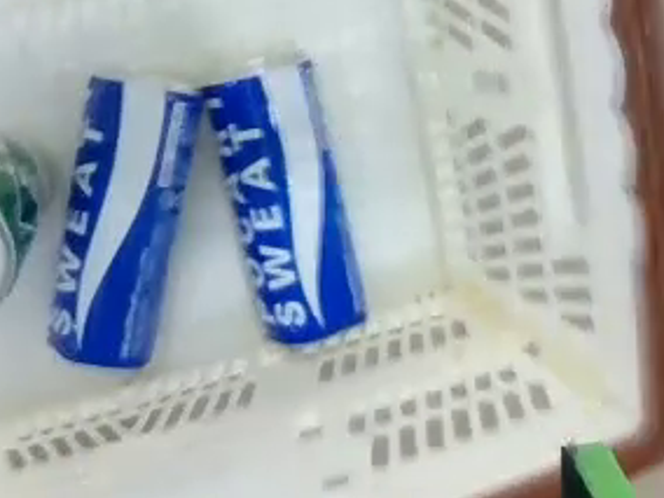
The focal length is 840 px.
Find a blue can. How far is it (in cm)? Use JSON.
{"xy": [141, 122], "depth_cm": 35.8}
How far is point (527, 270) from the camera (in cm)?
34.9
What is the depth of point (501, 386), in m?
0.337
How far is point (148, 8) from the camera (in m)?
0.387
